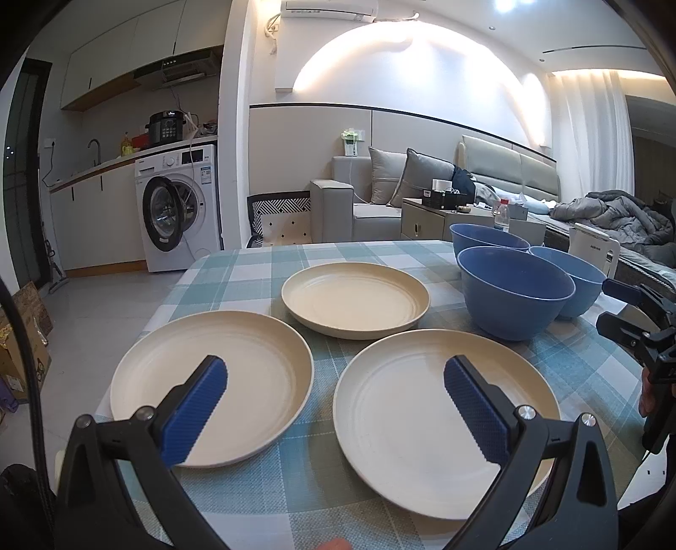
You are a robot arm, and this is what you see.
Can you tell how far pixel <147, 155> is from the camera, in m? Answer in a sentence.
It's roughly 1.28 m from the lens.

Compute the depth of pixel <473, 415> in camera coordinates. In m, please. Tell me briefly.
0.08 m.

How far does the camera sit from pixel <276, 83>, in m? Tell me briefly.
Approximately 1.65 m.

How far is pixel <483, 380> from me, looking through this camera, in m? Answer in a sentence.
Its depth is about 0.08 m.

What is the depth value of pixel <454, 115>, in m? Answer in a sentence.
It's 2.01 m away.

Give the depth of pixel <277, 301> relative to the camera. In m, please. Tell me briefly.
Somewhere near 0.37 m.

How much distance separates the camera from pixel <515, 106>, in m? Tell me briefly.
Roughly 2.04 m.

